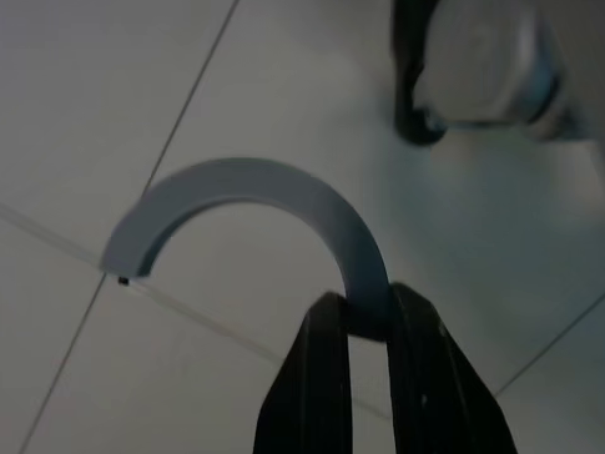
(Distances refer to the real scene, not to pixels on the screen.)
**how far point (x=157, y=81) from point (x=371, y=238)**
50.2 centimeters.

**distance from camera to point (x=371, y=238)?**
10.3 centimeters.

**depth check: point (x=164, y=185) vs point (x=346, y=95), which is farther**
Point (x=346, y=95).

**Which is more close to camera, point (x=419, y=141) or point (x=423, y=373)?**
Point (x=423, y=373).

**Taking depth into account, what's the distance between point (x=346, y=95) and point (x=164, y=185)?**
47.3 centimeters.

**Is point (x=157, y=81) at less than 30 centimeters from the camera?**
Nope.

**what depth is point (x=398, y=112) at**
54.3 centimeters.

